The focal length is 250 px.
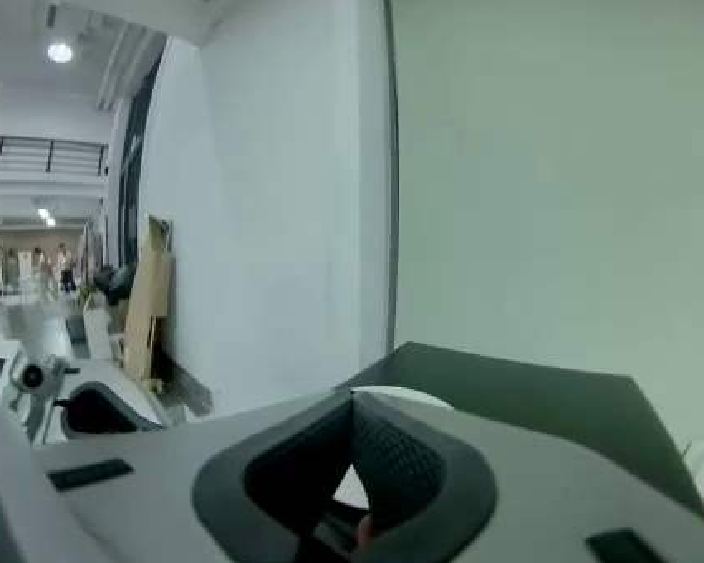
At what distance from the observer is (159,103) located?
5.182 feet

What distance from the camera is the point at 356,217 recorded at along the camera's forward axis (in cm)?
65.8

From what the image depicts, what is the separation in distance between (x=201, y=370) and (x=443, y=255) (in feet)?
4.954

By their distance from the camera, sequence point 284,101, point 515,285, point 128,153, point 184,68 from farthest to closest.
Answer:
1. point 128,153
2. point 184,68
3. point 284,101
4. point 515,285

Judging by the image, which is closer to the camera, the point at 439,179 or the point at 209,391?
the point at 439,179

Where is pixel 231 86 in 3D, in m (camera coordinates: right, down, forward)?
(-0.604, -0.958, 0.958)

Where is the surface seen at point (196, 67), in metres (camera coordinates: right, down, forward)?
(-1.073, -1.448, 1.186)

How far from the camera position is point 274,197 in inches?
33.11

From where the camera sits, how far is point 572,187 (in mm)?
521

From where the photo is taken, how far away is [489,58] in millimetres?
558

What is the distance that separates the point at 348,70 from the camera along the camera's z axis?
2.020 feet

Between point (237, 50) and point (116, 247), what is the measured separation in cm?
424.4

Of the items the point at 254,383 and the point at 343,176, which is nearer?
the point at 343,176

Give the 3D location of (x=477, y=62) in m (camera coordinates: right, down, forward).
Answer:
(0.408, -0.694, 0.578)

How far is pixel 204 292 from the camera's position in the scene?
1.207 metres

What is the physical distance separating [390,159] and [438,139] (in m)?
0.166

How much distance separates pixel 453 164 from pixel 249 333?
1002 mm

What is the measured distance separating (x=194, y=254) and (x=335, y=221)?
0.976 metres

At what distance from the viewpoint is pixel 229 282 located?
1.058 metres

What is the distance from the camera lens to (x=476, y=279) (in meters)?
0.684

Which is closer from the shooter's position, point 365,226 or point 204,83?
point 365,226

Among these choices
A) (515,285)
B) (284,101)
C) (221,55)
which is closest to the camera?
(515,285)

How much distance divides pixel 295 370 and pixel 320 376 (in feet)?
0.394
